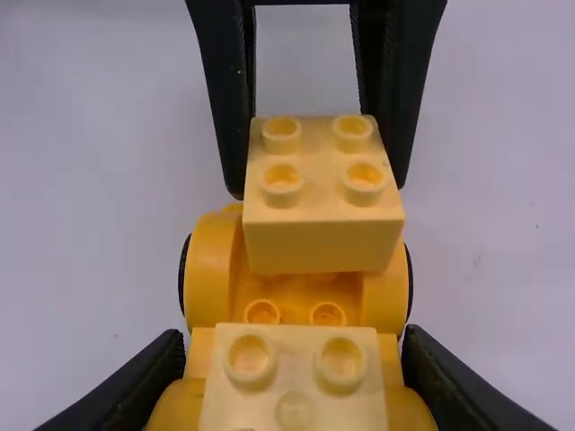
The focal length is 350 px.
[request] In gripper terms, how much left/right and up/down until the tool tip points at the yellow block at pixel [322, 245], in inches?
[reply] Right: 0.2 inches and up: 1.4 inches.
